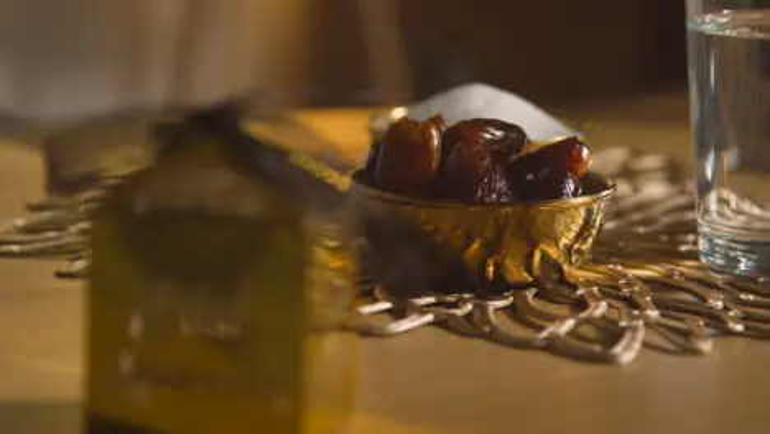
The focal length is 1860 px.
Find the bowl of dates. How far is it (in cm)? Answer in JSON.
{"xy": [477, 204], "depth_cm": 73.9}
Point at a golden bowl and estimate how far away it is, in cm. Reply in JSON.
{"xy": [476, 235], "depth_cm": 74.4}
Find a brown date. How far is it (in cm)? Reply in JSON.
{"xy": [486, 137], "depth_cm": 75.5}
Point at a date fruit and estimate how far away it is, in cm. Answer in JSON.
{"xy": [408, 156], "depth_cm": 74.9}
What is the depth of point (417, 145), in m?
0.744
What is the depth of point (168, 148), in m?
0.583
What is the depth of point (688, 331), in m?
0.725
